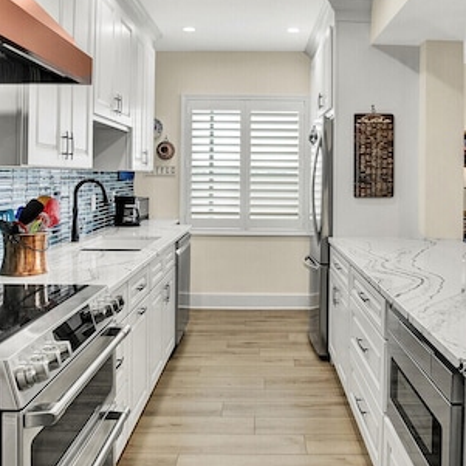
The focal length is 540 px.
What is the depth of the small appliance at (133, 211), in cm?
440.6
